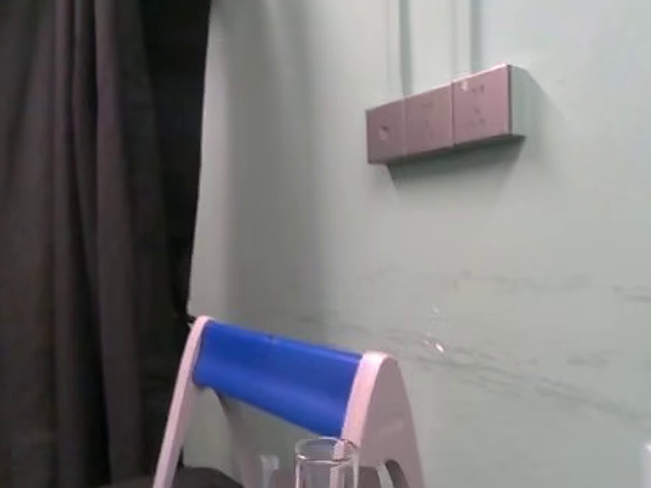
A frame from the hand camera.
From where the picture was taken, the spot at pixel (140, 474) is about ninety-four centimetres away.
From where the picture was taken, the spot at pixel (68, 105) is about one hundred seven centimetres away.
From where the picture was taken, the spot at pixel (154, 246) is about one hundred one centimetres away.
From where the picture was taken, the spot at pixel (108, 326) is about ninety-five centimetres away.
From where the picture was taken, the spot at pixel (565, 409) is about seventy-one centimetres away.
